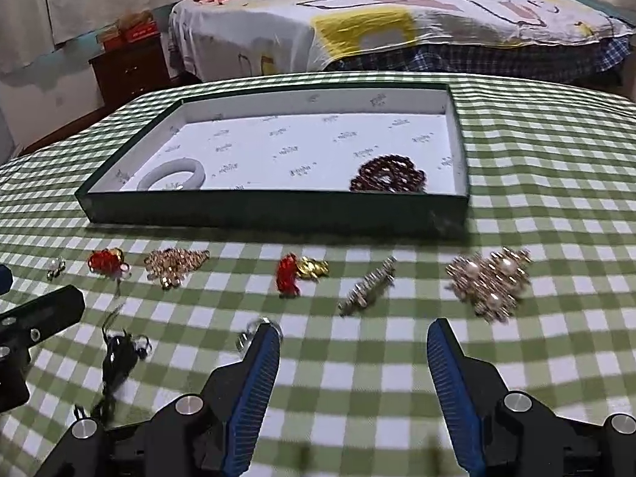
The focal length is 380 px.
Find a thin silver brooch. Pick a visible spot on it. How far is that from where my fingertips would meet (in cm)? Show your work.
Where the fingertips would meet: at (357, 342), depth ≈ 12.9 cm
Thin silver brooch: at (368, 294), depth ≈ 21.0 cm
Forward = object depth - fingertip depth = 21.0 - 12.9 = 8.1 cm
Right of the fingertips ≈ 0.7 cm
Down from the fingertips ≈ -0.5 cm
Straight-line distance = √(forward² + right² + down²) = √(8.1² + 0.7² + (-0.5)²) = 8.1 cm
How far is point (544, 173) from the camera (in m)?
0.292
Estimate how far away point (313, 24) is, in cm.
58.1
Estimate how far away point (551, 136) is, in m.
0.346
